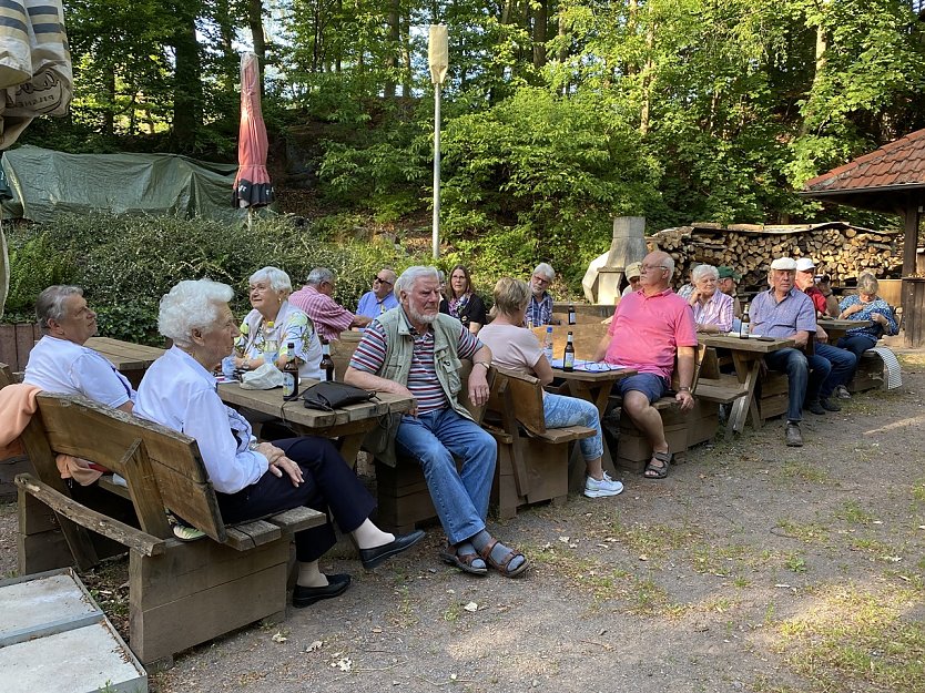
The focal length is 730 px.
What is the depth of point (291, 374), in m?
3.451
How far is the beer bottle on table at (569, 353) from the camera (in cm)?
468.8
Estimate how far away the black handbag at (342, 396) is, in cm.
315.2
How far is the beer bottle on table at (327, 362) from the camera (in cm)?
394.1
